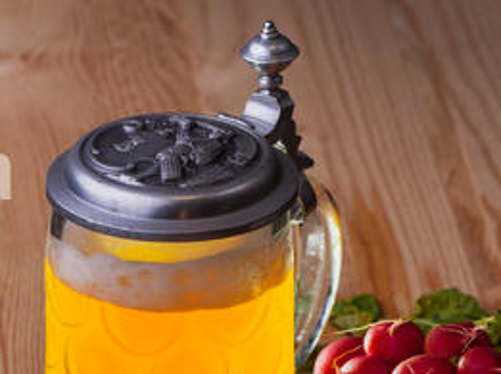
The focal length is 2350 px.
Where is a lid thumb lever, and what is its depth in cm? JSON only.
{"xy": [275, 100], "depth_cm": 93.5}
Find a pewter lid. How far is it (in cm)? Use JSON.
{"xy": [173, 179], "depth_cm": 83.1}
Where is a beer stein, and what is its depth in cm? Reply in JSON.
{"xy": [183, 317], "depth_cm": 84.2}
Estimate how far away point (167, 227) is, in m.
0.82
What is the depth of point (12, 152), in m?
1.17
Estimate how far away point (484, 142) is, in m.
1.20
